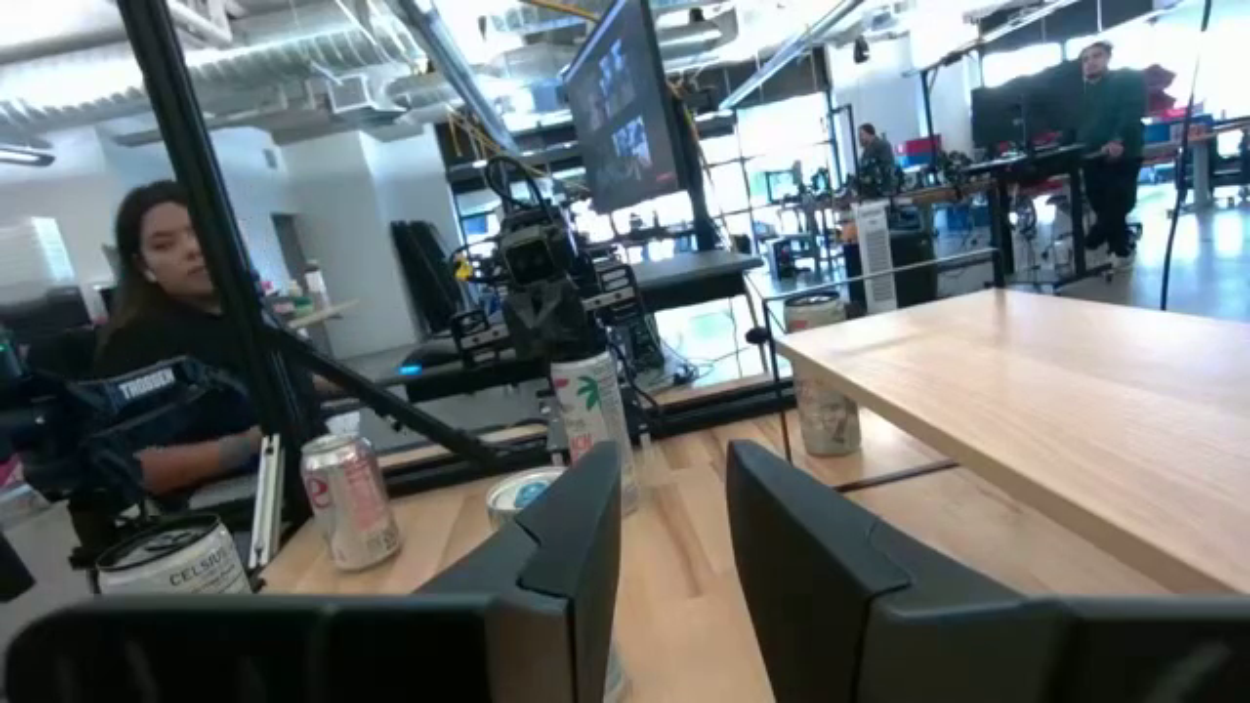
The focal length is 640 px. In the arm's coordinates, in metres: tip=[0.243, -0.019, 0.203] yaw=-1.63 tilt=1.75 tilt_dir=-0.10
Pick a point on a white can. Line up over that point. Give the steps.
White can: pixel (180, 559)
Going straight down, the gripper lands: below the image
Error right in the image: about -0.244 m
Error up in the image: about 0.184 m
Image right, in the arm's axes = (cos(yaw), sin(yaw)) = (cos(-1.63), sin(-1.63)) = (-0.059, -0.998)
Image up, in the arm's axes = (-sin(yaw), cos(yaw)) = (0.998, -0.059)
Move = error right * image right + error up * image up = -0.244 * (-0.059, -0.998) + 0.184 * (0.998, -0.059) = (0.198, 0.233) m
Target = tip + move = (0.243, -0.019) + (0.198, 0.233) = (0.441, 0.214) m
Length of the move = sqrt(0.198^2 + 0.233^2) = 0.306 m
Lined up to begin with (within 0.02 m)? 0.306 >= 0.02, so no
